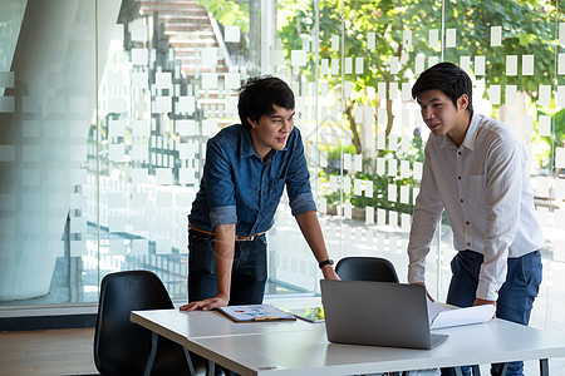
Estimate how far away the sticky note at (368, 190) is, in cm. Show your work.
Edge pixels: (368, 180), (369, 197)
True span ≈ 13.1 cm
Apparent span = √((369 - 368)² + (197 - 180)²) = 17 px
Focal length ≈ 920 px
Distance from the camera = focal length × true span / apparent span = 920 × 13.1 / 17 = 708.9 cm
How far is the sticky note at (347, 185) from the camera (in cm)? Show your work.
Edge pixels: (347, 176), (346, 193)
True span ≈ 13.7 cm
Apparent span = √((347 - 346)² + (193 - 176)²) = 17 px
Distance from the camera = focal length × true span / apparent span = 920 × 13.7 / 17 = 741.4 cm
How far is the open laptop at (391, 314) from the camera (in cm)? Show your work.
Edge pixels: (325, 327), (447, 335)
True span ≈ 37.7 cm
Apparent span = √((447 - 325)² + (335 - 327)²) = 122 px
Distance from the camera = focal length × true span / apparent span = 920 × 37.7 / 122 = 284.3 cm
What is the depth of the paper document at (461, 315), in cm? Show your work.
Edge pixels: (428, 314), (494, 314)
True span ≈ 22.7 cm
Apparent span = 494 - 428 = 66 px
Distance from the camera = focal length × true span / apparent span = 920 × 22.7 / 66 = 316.4 cm
